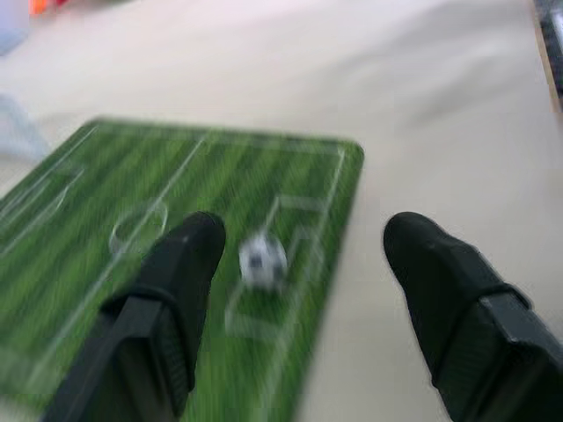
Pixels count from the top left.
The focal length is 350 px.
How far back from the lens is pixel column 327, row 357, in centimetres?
Around 14.0 cm
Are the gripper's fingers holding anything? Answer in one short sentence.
No, the fingers are open with nothing between them.
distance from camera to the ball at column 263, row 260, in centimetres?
Around 16.8 cm
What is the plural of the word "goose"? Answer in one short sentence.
The plural of "goose" is "geese".
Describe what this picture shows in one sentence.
A blurry view past two black gripper fingers shows a small soccer ball on a green mat printed like a soccer field, lying on a pale surface.
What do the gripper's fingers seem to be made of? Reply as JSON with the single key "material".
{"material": "plastic or rubber"}
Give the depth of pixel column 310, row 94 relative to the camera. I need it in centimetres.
Around 28.7 cm
